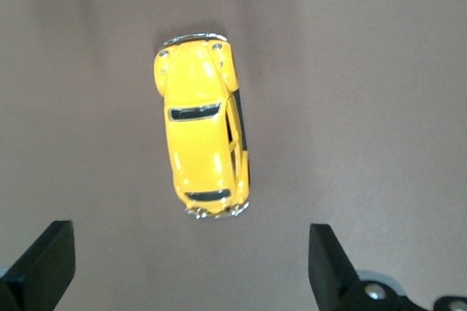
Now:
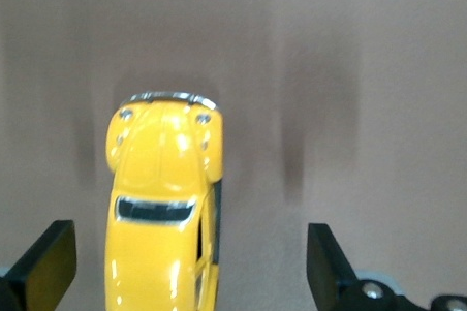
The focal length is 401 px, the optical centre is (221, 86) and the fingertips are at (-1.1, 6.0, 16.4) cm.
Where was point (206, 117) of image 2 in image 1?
[218, 45]
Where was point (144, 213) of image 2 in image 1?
[188, 114]
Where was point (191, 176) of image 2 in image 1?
[215, 86]
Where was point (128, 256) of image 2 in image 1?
[183, 145]
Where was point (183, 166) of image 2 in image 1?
[209, 81]
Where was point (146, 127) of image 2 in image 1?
[179, 60]
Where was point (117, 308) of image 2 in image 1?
[184, 185]
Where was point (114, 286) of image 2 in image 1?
[179, 174]
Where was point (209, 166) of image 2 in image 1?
[227, 80]
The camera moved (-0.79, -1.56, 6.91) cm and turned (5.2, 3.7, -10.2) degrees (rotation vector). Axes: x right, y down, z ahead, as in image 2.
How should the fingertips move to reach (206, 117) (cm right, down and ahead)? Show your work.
Match in image 1: (218, 45)
Lens distortion: small
Corrected for the turn = (218, 45) rotated by (-5.2, -3.7, 10.2) degrees = (196, 79)
Disparity in y = 79 - 117 = -38 px
Pixels from centre = 79 - 86 = -7 px
Depth = (focal length * move down - pixels from centre * move ahead) / disparity = (401 * (-1.56) - (-7) * 6.91) / (-38) = (-625.56 - (-48.37)) / (-38) = -577.19 / (-38) = 15.2 cm
Right of the camera = (x - centre x) * depth / focal length = (206 - 221) * 15.2 / 401 = -0.6 cm
Down from the camera = (y - centre y) * depth / focal length = (117 - 86) * 15.2 / 401 = 1.2 cm
Offset = (right, down, depth) - fingertips = (-0.6, 1.2, 15.2) - (-1.1, 6.0, 16.4) = (0.5, -4.8, -1.2) cm
Would the fingertips close on that exact spot? no
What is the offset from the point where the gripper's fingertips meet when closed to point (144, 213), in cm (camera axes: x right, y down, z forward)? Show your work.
Match in image 1: (188, 114)
Lens distortion: small
Corrected for the turn = (188, 114) rotated by (-5.2, -3.7, 10.2) degrees = (154, 142)
Disparity in y = 142 - 213 = -71 px
Pixels from centre = 142 - 86 = 56 px
Depth = (focal length * move down - pixels from centre * move ahead) / disparity = (401 * (-1.56) - 56 * 6.91) / (-71) = (-625.56 - 386.96) / (-71) = -1012.52 / (-71) = 14.3 cm
Right of the camera = (x - centre x) * depth / focal length = (144 - 221) * 14.3 / 401 = -2.7 cm
Down from the camera = (y - centre y) * depth / focal length = (213 - 86) * 14.3 / 401 = 4.5 cm
Offset = (right, down, depth) - fingertips = (-2.7, 4.5, 14.3) - (-1.1, 6.0, 16.4) = (-1.6, -1.5, -2.1) cm
Would the fingertips close on that exact spot? maybe
